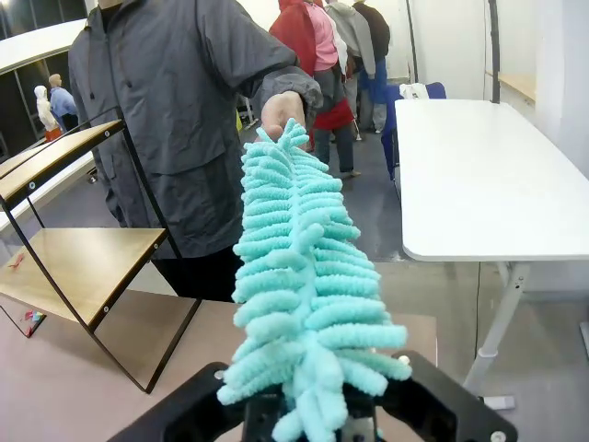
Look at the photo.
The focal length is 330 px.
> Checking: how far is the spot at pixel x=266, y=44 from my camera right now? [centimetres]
The camera is 52.9cm from the spot at pixel x=266, y=44.
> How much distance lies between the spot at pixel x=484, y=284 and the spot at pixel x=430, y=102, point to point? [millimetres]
922mm
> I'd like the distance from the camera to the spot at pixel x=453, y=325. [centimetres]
The depth is 131.6cm.
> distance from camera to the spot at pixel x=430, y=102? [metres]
1.351m.
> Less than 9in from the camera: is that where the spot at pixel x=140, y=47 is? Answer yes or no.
No.
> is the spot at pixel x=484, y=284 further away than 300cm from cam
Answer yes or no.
No.
